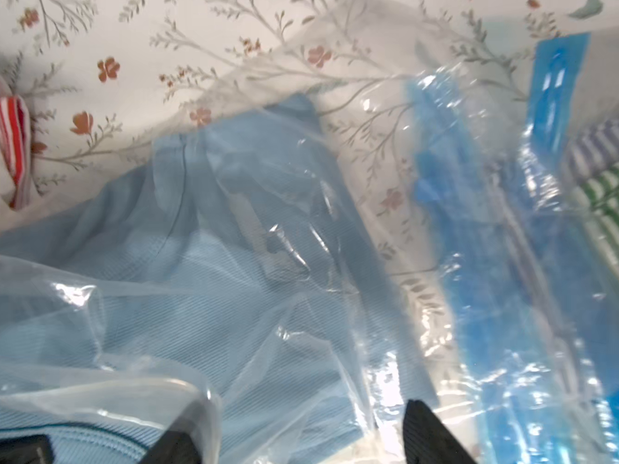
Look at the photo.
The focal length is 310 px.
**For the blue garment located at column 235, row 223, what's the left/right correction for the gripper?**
Probably 5.2 cm to the left.

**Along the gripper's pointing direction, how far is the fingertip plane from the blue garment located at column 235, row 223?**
Roughly 12.1 cm ahead of the tips.

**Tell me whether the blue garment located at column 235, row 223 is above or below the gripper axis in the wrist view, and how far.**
I'd say 1.0 cm up.

